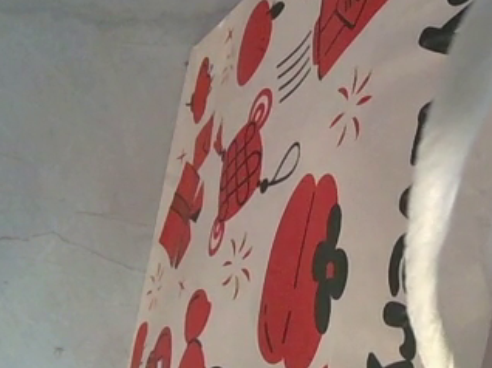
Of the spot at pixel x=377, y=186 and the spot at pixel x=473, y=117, the spot at pixel x=377, y=186 is lower.
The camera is 34 centimetres above the floor.
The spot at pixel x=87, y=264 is 0 centimetres above the floor.
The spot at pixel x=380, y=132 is 22 centimetres above the floor.
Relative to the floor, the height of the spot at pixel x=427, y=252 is 25 centimetres.
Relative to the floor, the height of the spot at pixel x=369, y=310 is 23 centimetres.
